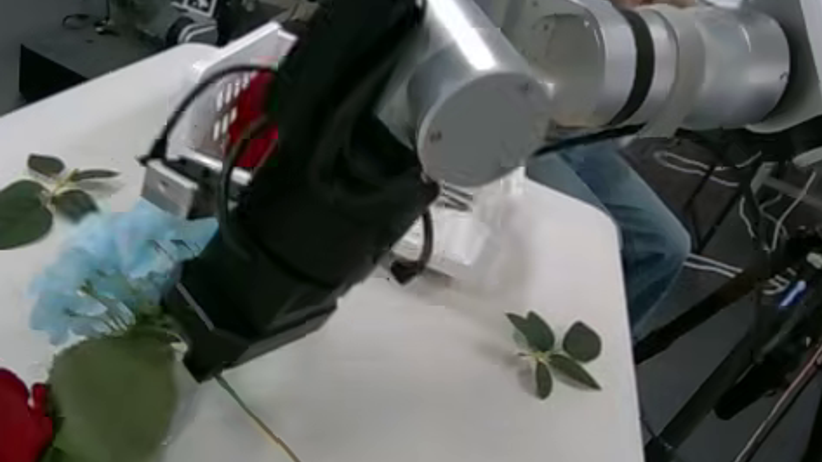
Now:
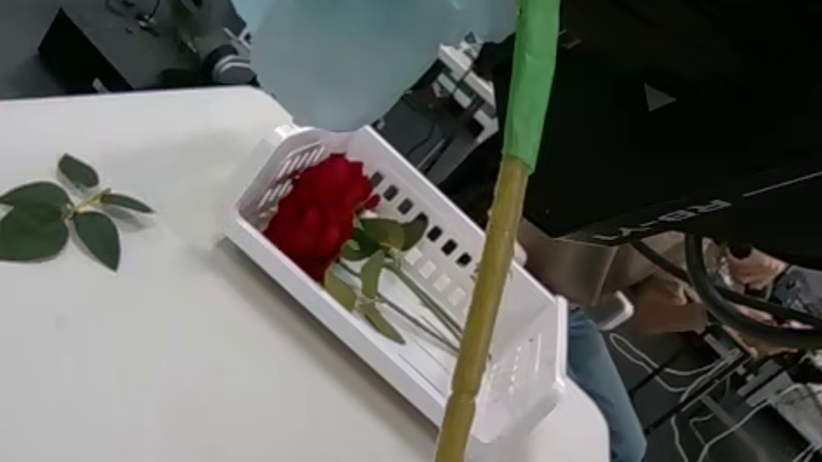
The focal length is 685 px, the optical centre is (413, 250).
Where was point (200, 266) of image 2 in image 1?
hidden
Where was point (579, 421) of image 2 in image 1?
[581, 227]
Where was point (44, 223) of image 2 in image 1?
[28, 212]
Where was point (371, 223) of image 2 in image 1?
hidden
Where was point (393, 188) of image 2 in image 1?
hidden
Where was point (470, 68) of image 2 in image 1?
out of view
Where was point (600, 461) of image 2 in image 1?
[608, 254]
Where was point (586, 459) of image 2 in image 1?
[593, 256]
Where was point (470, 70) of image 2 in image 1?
out of view
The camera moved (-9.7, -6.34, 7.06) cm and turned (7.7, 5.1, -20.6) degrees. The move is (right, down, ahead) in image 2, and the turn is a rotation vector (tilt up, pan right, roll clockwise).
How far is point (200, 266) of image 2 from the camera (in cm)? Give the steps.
Match in image 1: hidden, so can't triangulate
Estimated depth ≈ 60.9 cm
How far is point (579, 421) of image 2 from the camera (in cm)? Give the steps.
Match in image 1: (581, 227)
Lens distortion: small
Without the rotation = (581, 227) rotated by (-7.7, -5.1, 20.6) degrees = (501, 367)
Shift in x = 501 - 579 = -78 px
Pixels from centre = 501 - 413 = 88 px
Depth = (focal length * move right - pixels from centre * move ahead) / shift = (685 * (-9.7) - 88 * 7.06) / (-78) = (-6644.5 - 621.28) / (-78) = -7265.78 / (-78) = 93.2 cm
